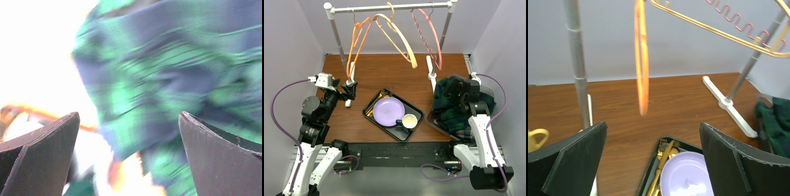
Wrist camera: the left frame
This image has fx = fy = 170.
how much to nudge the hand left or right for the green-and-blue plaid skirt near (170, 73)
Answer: right: 4.4 centimetres
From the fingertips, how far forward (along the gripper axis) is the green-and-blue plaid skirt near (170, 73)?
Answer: about 5.1 centimetres
